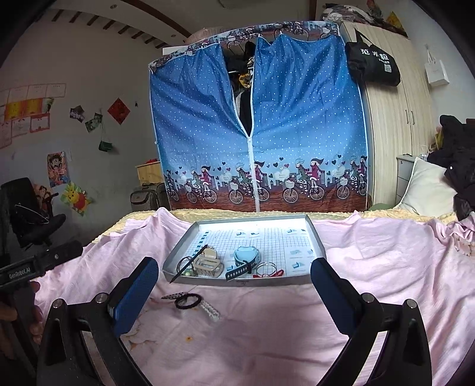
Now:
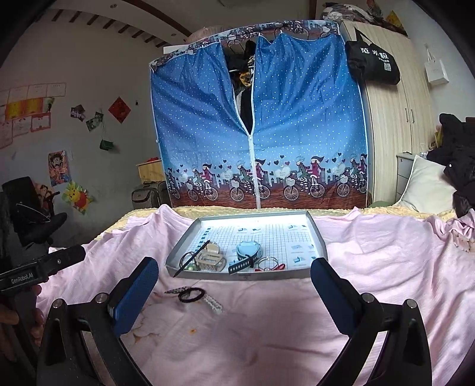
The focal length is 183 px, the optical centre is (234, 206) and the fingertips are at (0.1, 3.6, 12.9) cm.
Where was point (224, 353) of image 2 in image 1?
[220, 361]
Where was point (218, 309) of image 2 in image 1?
[215, 316]
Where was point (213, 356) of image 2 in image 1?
[209, 364]
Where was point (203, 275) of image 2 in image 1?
[200, 281]
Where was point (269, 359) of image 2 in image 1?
[266, 368]
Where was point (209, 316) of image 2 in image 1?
[205, 323]
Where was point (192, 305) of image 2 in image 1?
[189, 312]
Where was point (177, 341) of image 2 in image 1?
[173, 348]
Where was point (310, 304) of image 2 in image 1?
[310, 311]
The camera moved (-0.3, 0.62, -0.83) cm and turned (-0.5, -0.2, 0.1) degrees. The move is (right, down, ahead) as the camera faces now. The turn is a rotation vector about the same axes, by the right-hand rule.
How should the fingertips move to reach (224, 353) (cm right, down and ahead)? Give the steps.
Match in image 1: (220, 361)
Lens distortion: too large to triangulate
Depth by eye ≈ 17.5 cm
Right of the camera ≈ -1.3 cm
Down from the camera ≈ 18.3 cm
From the fingertips = (right, down, depth) − fingertips = (-1.3, 18.3, 17.5) − (0.1, 3.6, 12.9) = (-1.4, 14.7, 4.6) cm
Would closing now pinch that exact spot? no
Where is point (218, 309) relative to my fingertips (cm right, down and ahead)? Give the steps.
Match in image 1: (215, 316)
Lens distortion: too large to triangulate
Depth by eye ≈ 26.9 cm
Right of the camera ≈ -2.7 cm
Down from the camera ≈ 17.0 cm
From the fingertips = (right, down, depth) − fingertips = (-2.7, 17.0, 26.9) − (0.1, 3.6, 12.9) = (-2.8, 13.4, 14.0) cm
Would closing now pinch that exact spot? no
